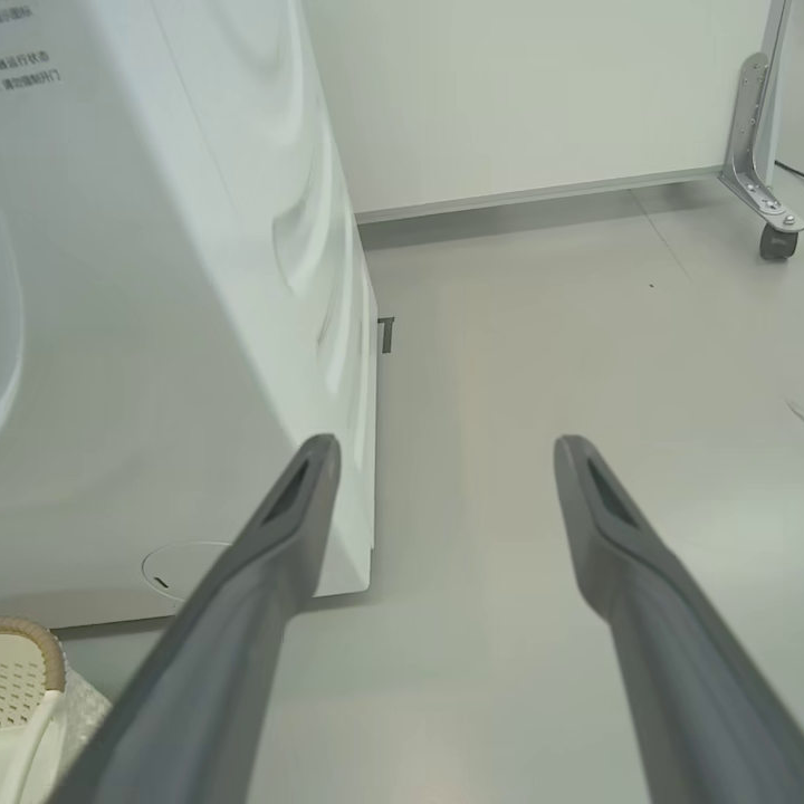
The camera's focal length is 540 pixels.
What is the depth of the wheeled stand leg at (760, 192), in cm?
75.4
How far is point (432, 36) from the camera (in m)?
0.679
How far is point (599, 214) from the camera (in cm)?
91.1
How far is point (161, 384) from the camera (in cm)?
28.6
